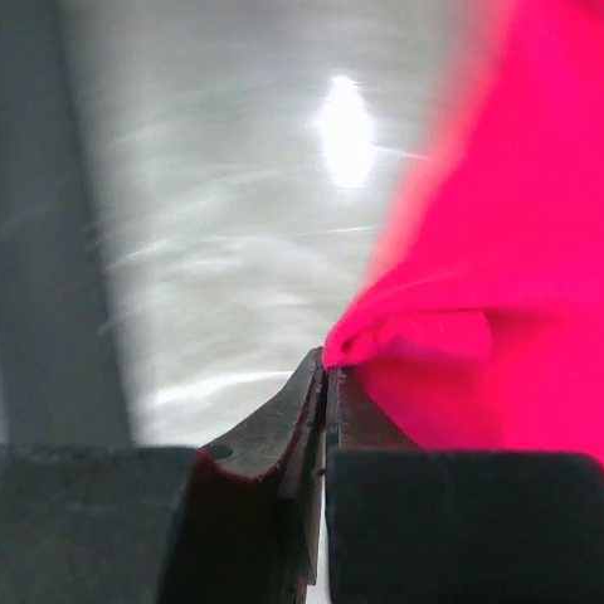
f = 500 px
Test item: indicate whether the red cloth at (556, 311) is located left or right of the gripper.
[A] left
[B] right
[B] right
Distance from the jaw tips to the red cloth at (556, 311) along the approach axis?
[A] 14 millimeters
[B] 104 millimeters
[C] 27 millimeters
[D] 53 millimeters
[D] 53 millimeters
